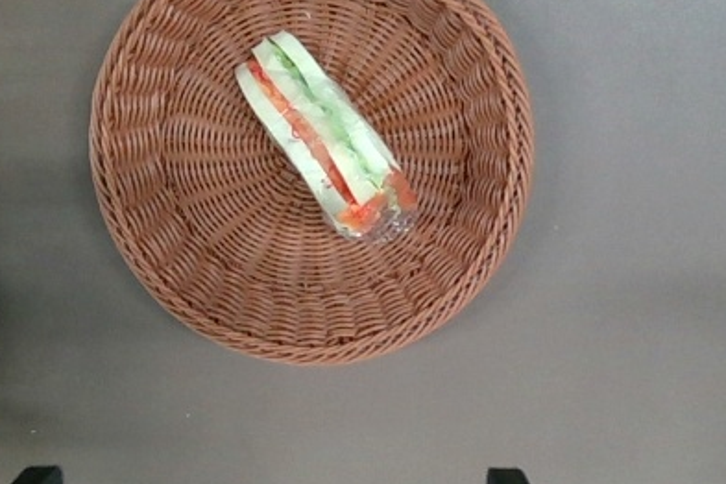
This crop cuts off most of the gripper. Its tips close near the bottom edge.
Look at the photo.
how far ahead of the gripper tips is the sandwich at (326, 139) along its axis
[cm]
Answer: Approximately 27.5 cm.
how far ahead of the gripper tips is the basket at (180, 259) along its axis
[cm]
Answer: Approximately 36.0 cm.
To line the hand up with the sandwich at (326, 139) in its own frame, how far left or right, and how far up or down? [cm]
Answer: 0.9 cm right; 7.3 cm up.
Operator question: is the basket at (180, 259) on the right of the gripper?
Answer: no
